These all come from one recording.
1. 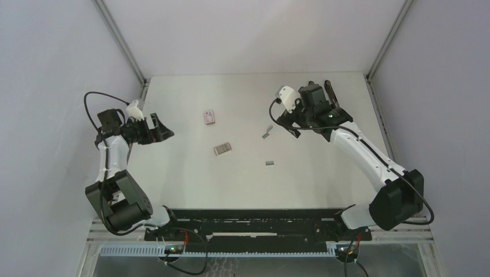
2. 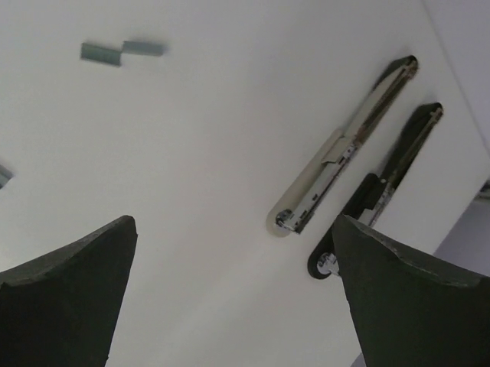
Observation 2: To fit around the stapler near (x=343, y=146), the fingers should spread 1.5 inches.
